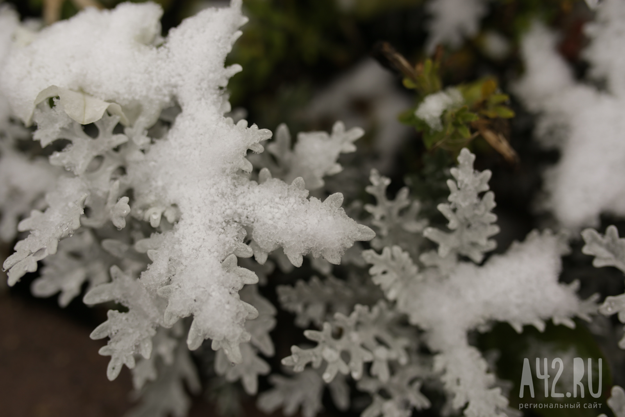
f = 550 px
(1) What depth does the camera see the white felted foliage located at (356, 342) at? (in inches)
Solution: 7.9 in
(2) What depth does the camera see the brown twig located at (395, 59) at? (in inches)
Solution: 8.2 in
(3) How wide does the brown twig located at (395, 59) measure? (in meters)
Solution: 0.006 m
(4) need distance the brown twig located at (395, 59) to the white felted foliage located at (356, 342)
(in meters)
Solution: 0.106 m
